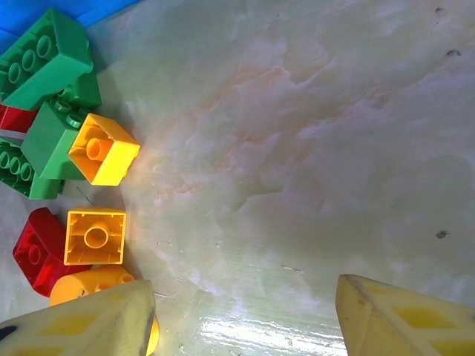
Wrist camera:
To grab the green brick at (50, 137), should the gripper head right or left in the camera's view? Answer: left
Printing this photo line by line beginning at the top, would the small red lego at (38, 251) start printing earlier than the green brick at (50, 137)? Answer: no
